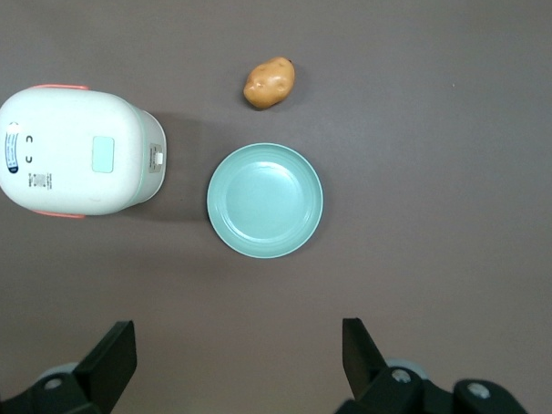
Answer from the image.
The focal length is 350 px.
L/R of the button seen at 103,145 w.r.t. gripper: Left
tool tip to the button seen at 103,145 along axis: 29.1 centimeters
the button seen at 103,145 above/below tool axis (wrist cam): Up by 7.9 centimeters
